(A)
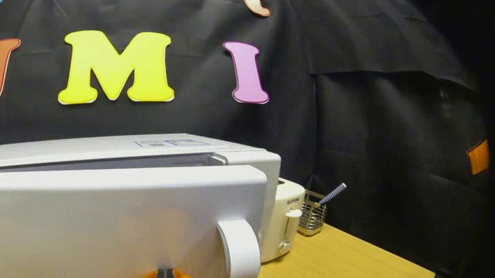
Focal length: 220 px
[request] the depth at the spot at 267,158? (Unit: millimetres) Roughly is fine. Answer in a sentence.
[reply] Seen from the camera, the spot at 267,158 lies at a depth of 209 mm.
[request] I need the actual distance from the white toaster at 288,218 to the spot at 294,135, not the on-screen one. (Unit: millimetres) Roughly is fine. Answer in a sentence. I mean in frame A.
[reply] The direct distance between the white toaster at 288,218 and the spot at 294,135 works out to 599 mm.
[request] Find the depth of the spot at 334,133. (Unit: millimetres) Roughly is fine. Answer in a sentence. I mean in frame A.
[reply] From the lens, the spot at 334,133 is about 958 mm away.
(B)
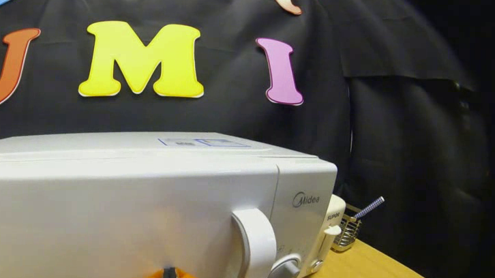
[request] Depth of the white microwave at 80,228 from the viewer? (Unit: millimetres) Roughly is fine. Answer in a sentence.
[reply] Judging by eye, the white microwave at 80,228 is 75 mm from the camera.
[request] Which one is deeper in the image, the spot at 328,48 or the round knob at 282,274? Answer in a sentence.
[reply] Of the pair the round knob at 282,274 and the spot at 328,48, the one farther out is the spot at 328,48.
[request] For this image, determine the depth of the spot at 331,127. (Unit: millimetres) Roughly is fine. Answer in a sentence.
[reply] Looking through the camera, the spot at 331,127 is about 829 mm away.
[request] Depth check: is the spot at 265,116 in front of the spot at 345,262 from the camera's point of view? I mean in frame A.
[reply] No
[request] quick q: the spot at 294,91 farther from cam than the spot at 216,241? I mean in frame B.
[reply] Yes
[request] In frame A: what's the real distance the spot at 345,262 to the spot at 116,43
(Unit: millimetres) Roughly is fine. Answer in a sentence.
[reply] Between the spot at 345,262 and the spot at 116,43, the distance is 859 mm.
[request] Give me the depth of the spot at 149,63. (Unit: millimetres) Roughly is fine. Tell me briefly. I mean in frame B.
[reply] The spot at 149,63 is at a depth of 519 mm.
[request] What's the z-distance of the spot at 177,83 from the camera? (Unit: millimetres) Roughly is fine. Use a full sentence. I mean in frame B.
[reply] The camera's distance to the spot at 177,83 comes out to 560 mm.
